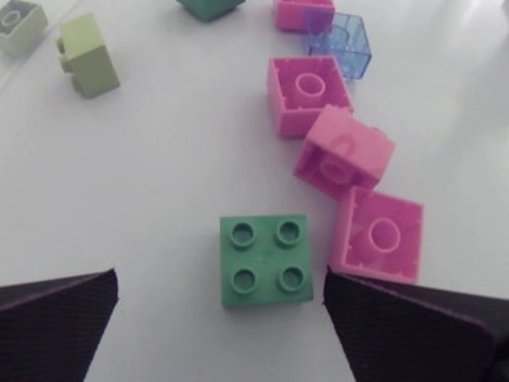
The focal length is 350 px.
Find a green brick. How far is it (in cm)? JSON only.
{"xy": [268, 257], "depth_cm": 11.6}
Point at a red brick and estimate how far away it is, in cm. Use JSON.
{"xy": [376, 234], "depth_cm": 12.2}
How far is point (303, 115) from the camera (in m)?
0.136
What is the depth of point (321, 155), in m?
0.133
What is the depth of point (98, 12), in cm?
19.6
